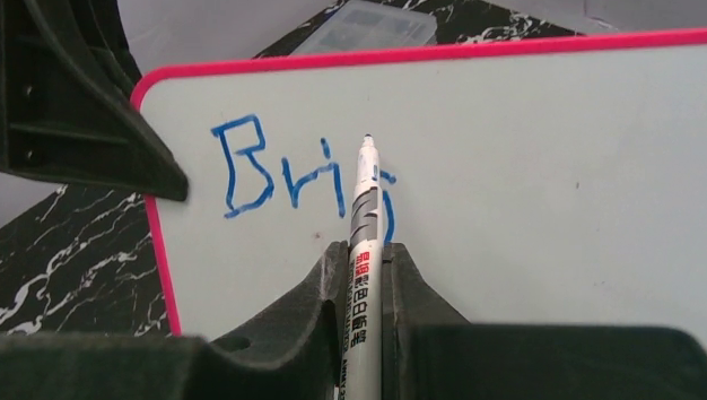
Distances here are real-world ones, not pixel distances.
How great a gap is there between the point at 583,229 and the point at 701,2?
45.3 centimetres

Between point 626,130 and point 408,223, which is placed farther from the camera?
point 408,223

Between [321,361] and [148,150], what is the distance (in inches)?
7.84

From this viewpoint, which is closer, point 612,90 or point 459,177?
point 612,90

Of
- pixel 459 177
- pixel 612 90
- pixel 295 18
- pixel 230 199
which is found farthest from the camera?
pixel 295 18

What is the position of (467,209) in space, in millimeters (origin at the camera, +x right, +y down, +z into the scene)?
(49, 4, 208)

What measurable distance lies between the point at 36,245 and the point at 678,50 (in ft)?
1.988

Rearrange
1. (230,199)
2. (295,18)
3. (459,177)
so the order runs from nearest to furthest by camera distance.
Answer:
(459,177), (230,199), (295,18)

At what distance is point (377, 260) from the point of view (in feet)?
0.414

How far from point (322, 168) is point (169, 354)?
0.188 meters

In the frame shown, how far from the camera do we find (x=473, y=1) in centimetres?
67.6

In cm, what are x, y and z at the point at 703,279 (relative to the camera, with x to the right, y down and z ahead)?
(14.3, 3.3, 18.8)

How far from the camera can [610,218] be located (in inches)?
7.58

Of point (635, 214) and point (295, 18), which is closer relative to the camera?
point (635, 214)

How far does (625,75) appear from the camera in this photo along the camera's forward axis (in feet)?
0.583

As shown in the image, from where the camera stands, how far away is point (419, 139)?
8.09 inches

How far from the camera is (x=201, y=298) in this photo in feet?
0.838

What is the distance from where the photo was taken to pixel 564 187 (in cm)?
19.5

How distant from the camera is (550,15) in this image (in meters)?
0.622

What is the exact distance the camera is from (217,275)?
0.249m

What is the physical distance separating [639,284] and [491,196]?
2.85 inches

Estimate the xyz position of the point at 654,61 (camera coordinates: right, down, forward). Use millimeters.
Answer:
(113, -52, 174)

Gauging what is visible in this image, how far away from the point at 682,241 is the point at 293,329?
177 mm
